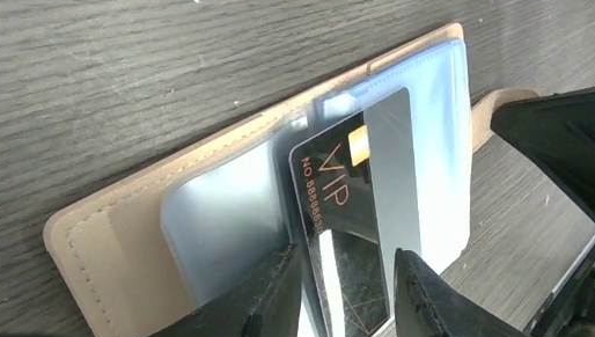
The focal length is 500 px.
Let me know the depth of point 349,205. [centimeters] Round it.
About 16 centimeters
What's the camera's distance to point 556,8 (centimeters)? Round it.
About 26 centimeters
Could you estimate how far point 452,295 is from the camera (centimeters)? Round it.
About 10 centimeters
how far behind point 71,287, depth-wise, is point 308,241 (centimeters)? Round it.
About 4 centimeters
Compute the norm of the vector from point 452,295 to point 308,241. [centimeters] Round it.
About 6 centimeters
